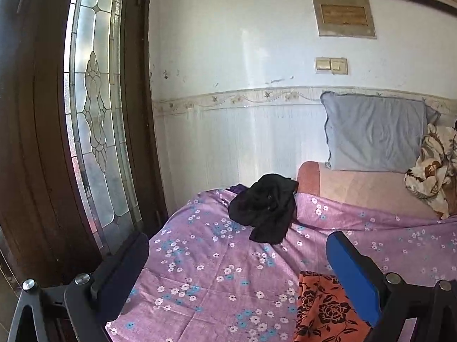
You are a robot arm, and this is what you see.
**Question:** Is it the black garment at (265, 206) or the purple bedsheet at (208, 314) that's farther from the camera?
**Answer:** the black garment

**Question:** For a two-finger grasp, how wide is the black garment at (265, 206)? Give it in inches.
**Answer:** roughly 10.0 inches

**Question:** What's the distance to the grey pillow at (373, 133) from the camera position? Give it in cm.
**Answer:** roughly 84.5 centimetres

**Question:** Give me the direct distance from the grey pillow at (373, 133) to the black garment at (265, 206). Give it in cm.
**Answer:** roughly 60.3 centimetres

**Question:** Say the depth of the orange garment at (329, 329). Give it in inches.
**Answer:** roughly 13.0 inches

